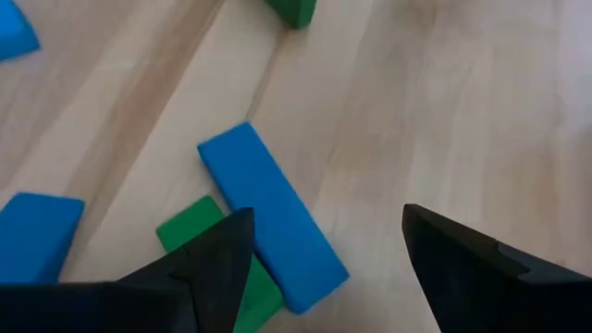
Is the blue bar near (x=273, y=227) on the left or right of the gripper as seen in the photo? From what I can see, left.
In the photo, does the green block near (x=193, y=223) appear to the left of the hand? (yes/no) Yes.
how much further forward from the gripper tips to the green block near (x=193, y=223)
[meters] 0.023 meters along the approach axis.
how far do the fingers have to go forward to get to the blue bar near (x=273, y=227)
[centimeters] Roughly 2.0 centimeters.
